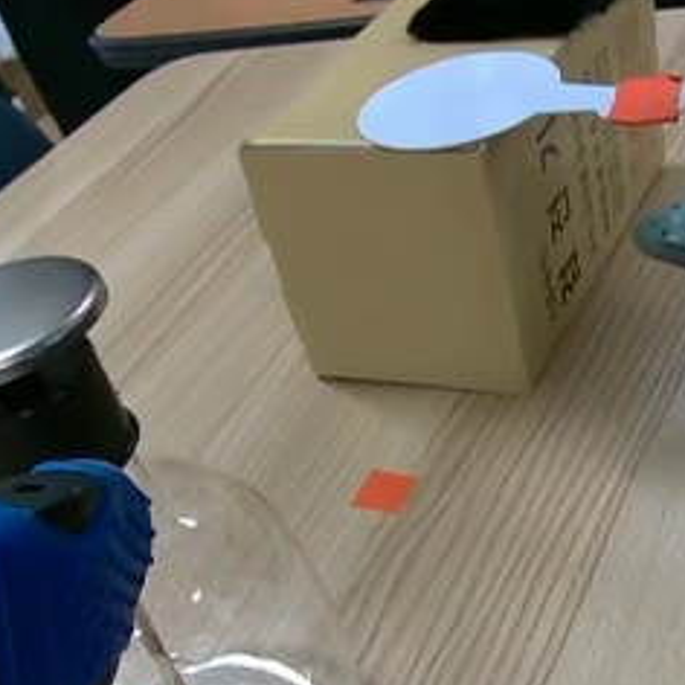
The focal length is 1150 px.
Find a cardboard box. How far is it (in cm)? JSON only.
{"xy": [436, 268], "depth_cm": 40.0}
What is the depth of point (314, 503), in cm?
40.8
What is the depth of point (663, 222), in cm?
38.3
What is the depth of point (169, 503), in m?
0.272
